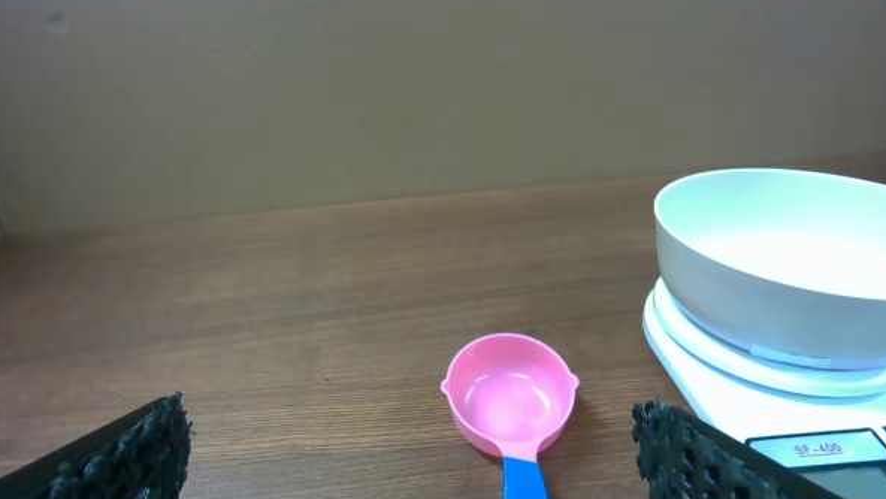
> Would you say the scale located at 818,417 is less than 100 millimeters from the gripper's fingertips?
no
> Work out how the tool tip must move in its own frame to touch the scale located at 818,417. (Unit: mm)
The TCP reaches the scale located at 818,417 after a tool-frame translation of 214 millimeters to the right, 121 millimeters down and 125 millimeters forward.
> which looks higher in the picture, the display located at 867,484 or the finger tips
The finger tips are higher in the picture.
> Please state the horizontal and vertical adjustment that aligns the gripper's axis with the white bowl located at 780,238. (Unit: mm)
Move 266 millimeters to the right and 74 millimeters down.
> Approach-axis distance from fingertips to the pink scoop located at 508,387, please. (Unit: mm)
Estimated 174 millimeters.
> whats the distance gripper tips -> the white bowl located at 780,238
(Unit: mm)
Approximately 379 millimeters.
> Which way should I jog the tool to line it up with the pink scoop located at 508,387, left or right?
Right for the pink scoop located at 508,387.
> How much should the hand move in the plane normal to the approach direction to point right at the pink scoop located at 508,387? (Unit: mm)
Aligning the claw with the pink scoop located at 508,387 in the gripper's frame takes 54 millimeters to the right and 143 millimeters down.
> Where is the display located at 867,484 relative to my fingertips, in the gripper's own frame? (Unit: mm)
Measured from the fingertips in the gripper frame, the display located at 867,484 lies 213 millimeters to the right, 128 millimeters down and 89 millimeters forward.
